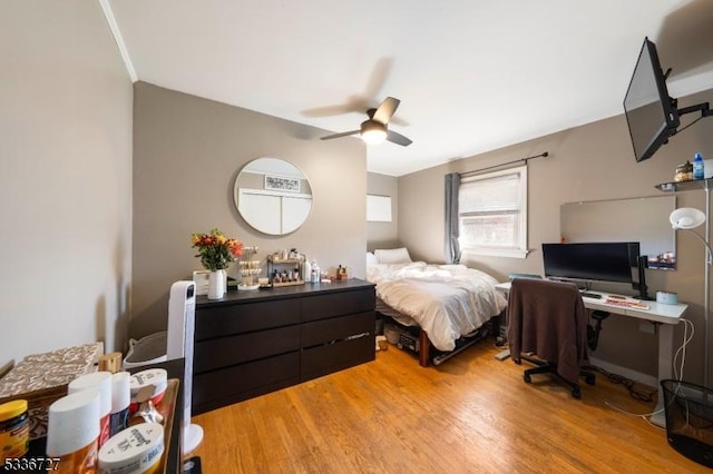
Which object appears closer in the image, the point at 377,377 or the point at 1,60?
the point at 1,60

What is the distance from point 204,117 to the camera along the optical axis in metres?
2.22

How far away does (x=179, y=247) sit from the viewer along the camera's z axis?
2.12 m

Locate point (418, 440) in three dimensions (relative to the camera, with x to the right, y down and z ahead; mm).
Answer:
(395, 1298, 1603)

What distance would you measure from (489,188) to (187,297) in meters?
3.69

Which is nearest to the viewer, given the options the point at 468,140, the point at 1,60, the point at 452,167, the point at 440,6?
the point at 1,60

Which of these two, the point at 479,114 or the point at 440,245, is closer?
the point at 479,114

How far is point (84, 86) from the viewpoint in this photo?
3.72 feet

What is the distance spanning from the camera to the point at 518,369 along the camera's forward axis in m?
2.45

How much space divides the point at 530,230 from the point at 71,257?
3.95 meters

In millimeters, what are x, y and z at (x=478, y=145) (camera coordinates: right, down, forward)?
(1642, -1237, 3379)

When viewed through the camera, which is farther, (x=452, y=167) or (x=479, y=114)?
(x=452, y=167)

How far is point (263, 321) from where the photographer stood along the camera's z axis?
200cm

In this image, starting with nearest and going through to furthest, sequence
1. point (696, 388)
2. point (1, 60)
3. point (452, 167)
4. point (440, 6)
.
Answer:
point (1, 60), point (440, 6), point (696, 388), point (452, 167)

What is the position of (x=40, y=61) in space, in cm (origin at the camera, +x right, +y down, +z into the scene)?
(-106, -59, 85)

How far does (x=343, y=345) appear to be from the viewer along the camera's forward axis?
2389 millimetres

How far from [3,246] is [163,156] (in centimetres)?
159

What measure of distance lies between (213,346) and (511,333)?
2.48 m

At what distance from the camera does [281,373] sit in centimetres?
208

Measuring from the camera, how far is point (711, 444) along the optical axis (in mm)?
1514

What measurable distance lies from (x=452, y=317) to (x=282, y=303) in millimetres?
1589

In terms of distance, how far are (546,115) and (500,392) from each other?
2646mm

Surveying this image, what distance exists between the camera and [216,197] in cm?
229
